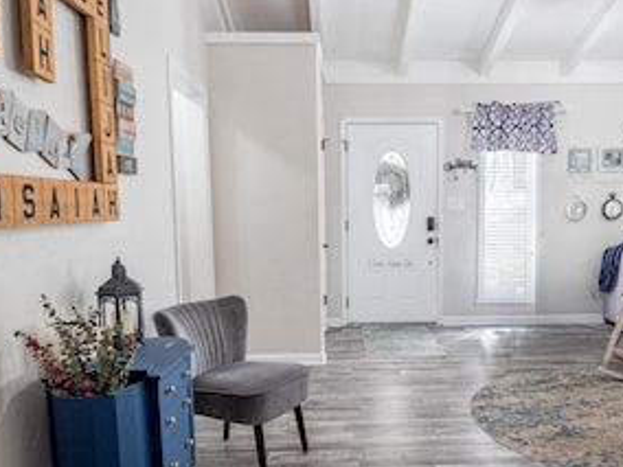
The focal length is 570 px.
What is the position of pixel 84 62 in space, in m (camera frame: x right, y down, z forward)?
(-0.83, -0.62, 2.22)

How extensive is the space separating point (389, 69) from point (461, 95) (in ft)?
2.47

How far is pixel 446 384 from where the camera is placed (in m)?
3.77

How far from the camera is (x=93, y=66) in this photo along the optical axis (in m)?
2.23

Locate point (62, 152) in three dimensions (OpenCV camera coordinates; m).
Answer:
(-0.82, -0.26, 1.99)

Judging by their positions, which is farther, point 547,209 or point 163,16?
point 547,209

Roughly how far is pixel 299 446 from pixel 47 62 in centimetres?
205

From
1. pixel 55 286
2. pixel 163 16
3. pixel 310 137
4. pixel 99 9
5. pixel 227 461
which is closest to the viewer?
pixel 55 286

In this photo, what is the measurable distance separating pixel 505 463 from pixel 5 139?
2409mm

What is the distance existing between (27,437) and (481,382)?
291 centimetres

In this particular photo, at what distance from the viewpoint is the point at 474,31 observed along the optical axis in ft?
16.4

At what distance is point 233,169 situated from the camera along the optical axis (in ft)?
14.1

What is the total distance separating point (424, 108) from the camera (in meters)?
5.54

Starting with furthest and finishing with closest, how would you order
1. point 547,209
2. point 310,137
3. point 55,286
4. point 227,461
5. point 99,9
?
point 547,209 > point 310,137 > point 227,461 > point 99,9 > point 55,286

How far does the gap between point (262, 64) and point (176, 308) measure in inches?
91.3

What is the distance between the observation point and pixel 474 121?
5468mm

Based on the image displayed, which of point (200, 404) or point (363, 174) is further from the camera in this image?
point (363, 174)

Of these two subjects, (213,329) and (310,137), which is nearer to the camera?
(213,329)

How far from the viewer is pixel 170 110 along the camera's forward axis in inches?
128

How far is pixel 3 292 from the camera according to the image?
162 cm

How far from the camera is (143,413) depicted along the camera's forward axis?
67.6 inches

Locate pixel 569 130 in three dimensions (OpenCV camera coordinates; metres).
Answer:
(2.57, -1.01, 5.49)

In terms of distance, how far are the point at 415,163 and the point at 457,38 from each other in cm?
119
